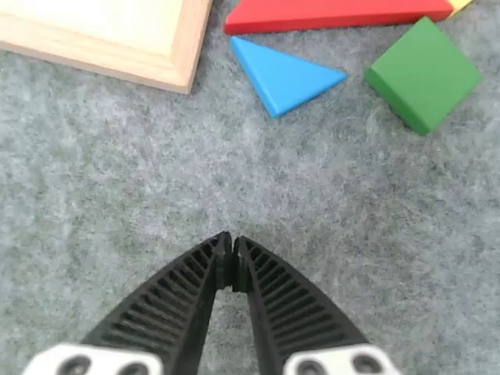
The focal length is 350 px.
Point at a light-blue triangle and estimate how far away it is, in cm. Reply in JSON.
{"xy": [282, 74], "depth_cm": 13.7}
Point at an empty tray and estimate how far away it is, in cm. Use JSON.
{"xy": [101, 57], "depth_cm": 12.7}
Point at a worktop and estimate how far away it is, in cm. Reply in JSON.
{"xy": [117, 171], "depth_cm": 13.4}
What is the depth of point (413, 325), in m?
0.14
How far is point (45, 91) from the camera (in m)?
0.13
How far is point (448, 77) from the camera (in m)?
0.14
